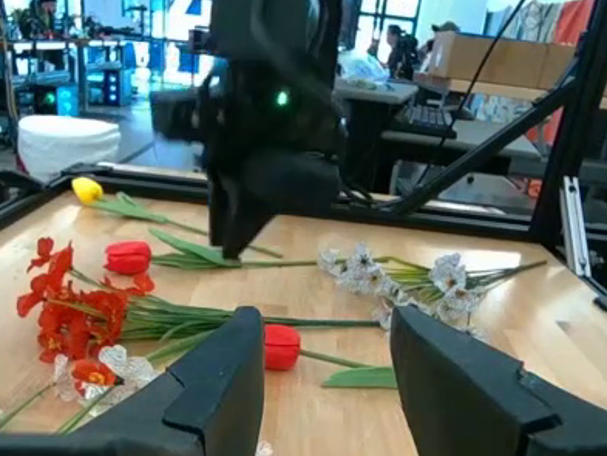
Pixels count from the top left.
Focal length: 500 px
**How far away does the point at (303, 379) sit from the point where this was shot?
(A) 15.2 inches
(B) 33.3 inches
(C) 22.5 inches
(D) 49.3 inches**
A

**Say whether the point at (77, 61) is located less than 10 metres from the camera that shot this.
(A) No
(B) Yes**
B

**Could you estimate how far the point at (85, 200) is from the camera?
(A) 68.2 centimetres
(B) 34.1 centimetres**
A

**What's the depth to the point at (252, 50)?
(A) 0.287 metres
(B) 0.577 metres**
A

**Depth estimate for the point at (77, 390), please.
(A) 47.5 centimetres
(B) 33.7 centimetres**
B

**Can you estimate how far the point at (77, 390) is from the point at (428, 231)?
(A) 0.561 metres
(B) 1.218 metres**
A

